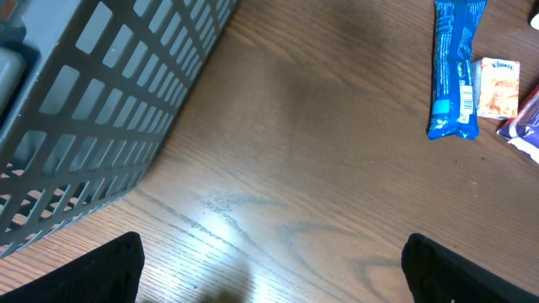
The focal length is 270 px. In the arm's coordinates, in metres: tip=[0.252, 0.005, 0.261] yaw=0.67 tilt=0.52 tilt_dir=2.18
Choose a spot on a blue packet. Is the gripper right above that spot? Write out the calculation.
Blue packet: pixel (459, 13)
Going straight down, the gripper lands at: (263, 190)
Offset right in the picture ≈ 0.256 m
Offset up in the picture ≈ 0.238 m
Picture right, in the arm's axes = (cos(yaw), sin(yaw)) = (cos(0.67), sin(0.67)) = (0.784, 0.621)
Picture up, in the arm's axes = (-sin(yaw), cos(yaw)) = (-0.621, 0.784)
Move = offset right · picture right + offset up · picture up = 0.256 · (0.784, 0.621) + 0.238 · (-0.621, 0.784) = (0.053, 0.346) m
Goal = tip + move = (0.252, 0.005) + (0.053, 0.346) = (0.305, 0.351) m
Distance to move = √(0.053² + 0.346²) = 0.350 m
Lined up (within 0.02 m)? 0.350 ≥ 0.02, so no
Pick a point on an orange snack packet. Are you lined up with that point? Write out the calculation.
Orange snack packet: pixel (497, 72)
Going straight down, the gripper lands at: (263, 190)
Offset right in the picture ≈ 0.301 m
Offset up in the picture ≈ 0.157 m
Picture right, in the arm's axes = (cos(yaw), sin(yaw)) = (cos(0.67), sin(0.67)) = (0.784, 0.621)
Picture up, in the arm's axes = (-sin(yaw), cos(yaw)) = (-0.621, 0.784)
Move = offset right · picture right + offset up · picture up = 0.301 · (0.784, 0.621) + 0.157 · (-0.621, 0.784) = (0.138, 0.310) m
Goal = tip + move = (0.252, 0.005) + (0.138, 0.310) = (0.390, 0.315) m
Distance to move = √(0.138² + 0.310²) = 0.339 m
Lined up (within 0.02 m)? 0.339 ≥ 0.02, so no
